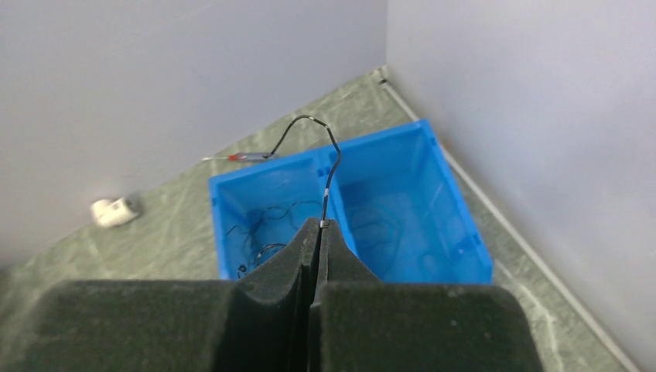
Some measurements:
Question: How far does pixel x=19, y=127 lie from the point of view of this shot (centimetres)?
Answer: Somewhere near 39.5 cm.

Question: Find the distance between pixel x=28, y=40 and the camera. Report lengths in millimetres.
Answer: Somewhere near 334 mm.

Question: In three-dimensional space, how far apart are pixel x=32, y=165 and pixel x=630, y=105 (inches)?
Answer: About 26.5 in.

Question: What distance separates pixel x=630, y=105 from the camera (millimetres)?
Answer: Depth: 283 mm.

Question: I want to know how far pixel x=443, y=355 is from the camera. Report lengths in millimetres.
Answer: The depth is 29 mm.

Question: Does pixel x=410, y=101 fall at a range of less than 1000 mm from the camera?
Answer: Yes.

